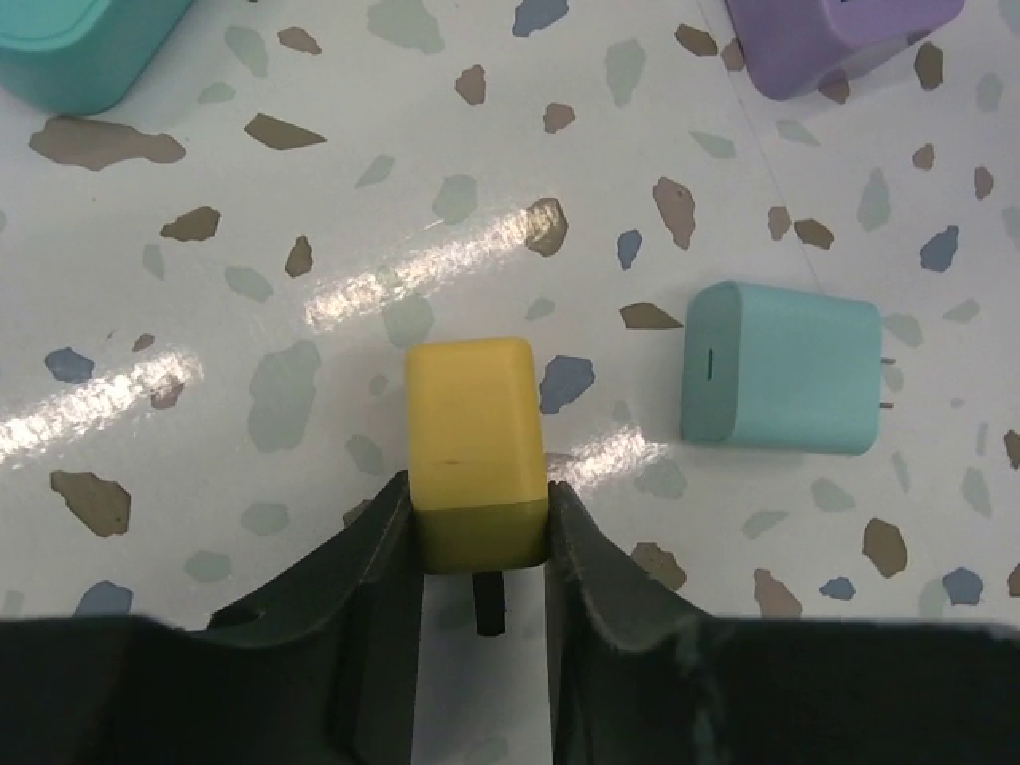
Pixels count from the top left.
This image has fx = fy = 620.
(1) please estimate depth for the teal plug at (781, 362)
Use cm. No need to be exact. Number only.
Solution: 15
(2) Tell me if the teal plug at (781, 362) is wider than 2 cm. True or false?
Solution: true
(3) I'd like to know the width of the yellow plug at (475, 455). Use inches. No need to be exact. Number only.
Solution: 1
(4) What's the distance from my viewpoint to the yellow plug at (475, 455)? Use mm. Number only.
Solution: 123
